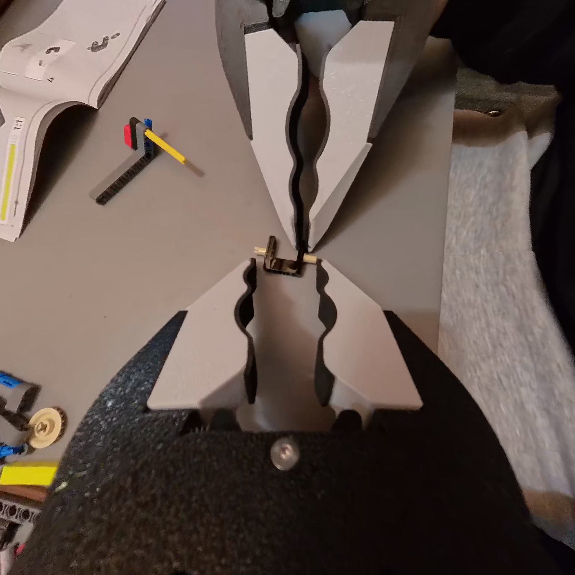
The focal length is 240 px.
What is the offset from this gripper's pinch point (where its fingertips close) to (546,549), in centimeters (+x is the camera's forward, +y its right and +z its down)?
(4.1, 20.8, 22.4)

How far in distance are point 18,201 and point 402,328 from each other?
0.27m

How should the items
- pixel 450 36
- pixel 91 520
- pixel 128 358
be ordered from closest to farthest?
pixel 91 520
pixel 128 358
pixel 450 36

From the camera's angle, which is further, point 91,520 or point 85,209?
point 85,209

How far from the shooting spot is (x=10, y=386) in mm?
145

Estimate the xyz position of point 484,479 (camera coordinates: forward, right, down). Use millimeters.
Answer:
(50, 41, 39)

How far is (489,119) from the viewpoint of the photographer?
233 millimetres

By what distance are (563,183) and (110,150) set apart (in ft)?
1.11

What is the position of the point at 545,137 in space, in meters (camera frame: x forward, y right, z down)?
(0.206, 0.220, -0.128)

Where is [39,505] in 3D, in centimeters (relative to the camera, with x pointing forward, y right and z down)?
(12.7, -13.1, 11.4)

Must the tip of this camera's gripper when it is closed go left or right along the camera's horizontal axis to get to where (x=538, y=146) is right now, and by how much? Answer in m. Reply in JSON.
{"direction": "right", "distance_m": 0.216}

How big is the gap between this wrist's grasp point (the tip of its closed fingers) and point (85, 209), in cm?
15.9

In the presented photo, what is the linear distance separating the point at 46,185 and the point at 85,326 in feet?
0.40

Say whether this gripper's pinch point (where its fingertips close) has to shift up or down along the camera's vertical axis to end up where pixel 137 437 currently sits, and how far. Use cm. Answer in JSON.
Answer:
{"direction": "down", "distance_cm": 4.9}

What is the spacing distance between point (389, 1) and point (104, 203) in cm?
20.0

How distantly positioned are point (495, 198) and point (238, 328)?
0.804ft

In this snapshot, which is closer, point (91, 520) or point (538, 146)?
point (91, 520)

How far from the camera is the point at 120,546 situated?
0.127ft

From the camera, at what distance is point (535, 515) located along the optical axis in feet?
0.59

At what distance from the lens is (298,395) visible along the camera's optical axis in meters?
0.14

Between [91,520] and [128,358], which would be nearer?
[91,520]

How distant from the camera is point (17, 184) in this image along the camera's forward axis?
17.5 cm

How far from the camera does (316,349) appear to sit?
14.1 centimetres

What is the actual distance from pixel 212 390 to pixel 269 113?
0.12 metres

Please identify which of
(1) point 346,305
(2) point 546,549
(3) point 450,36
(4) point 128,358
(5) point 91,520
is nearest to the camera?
(5) point 91,520

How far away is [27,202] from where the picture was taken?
0.18 meters

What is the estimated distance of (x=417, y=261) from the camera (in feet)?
0.49
